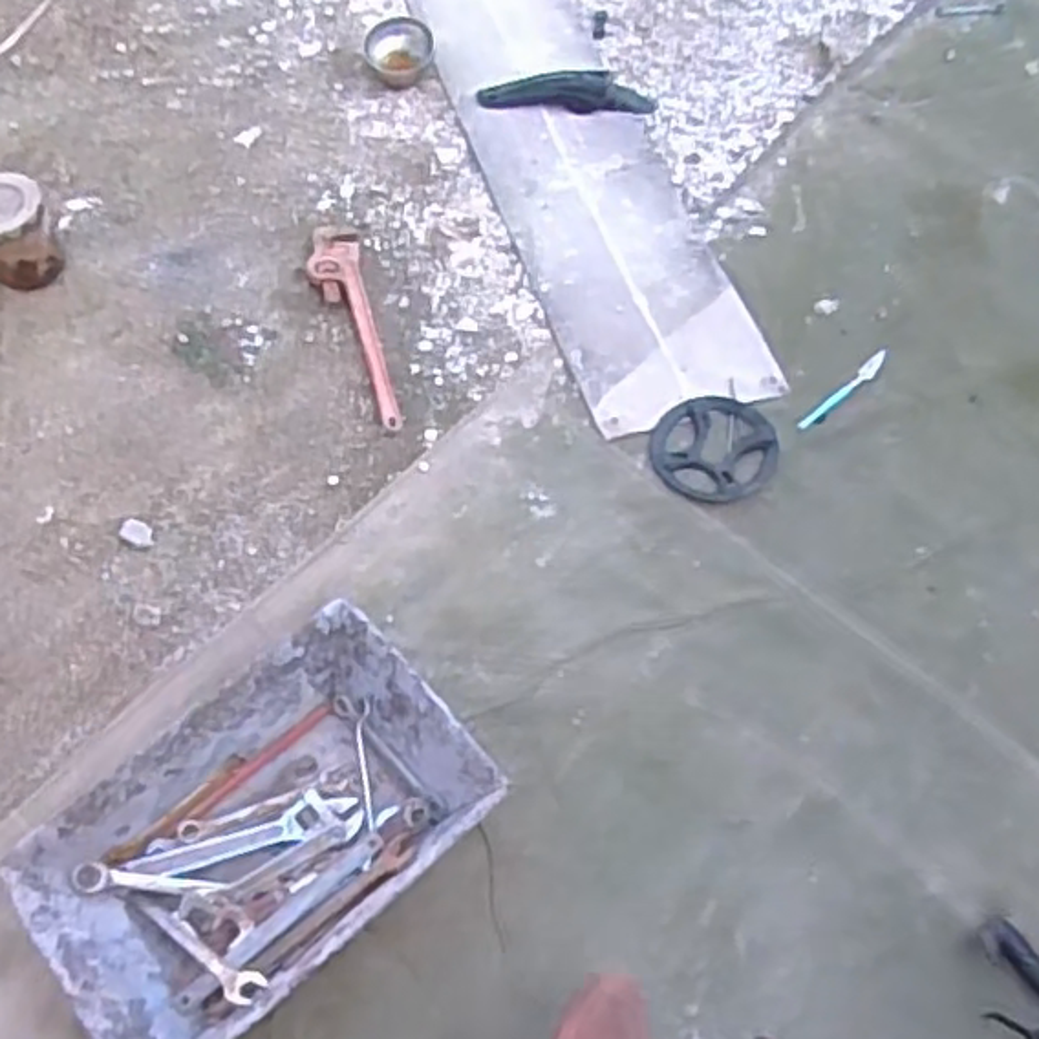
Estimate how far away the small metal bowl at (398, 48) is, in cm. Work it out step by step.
Edge pixels: (398, 16), (398, 88)
Actual size across the line of sight ~ 12.4 cm
Size in the image = 88 - 16 = 72 px
Focal length ~ 1040 px
Depth = focal length * actual size / size in the image = 1040 * 12.4 / 72 = 179.1 cm
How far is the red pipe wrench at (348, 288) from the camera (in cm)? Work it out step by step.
Edge pixels: (337, 227), (386, 430)
Actual size across the line of sight ~ 31.6 cm
Size in the image = sqrt((386 - 337)**2 + (430 - 227)**2) = 209 px
Depth = focal length * actual size / size in the image = 1040 * 31.6 / 209 = 157.2 cm
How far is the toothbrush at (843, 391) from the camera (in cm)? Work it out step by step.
Edge pixels: (800, 431), (887, 354)
Actual size across the line of sight ~ 17.2 cm
Size in the image = sqrt((887 - 800)**2 + (431 - 354)**2) = 116 px
Depth = focal length * actual size / size in the image = 1040 * 17.2 / 116 = 154.2 cm
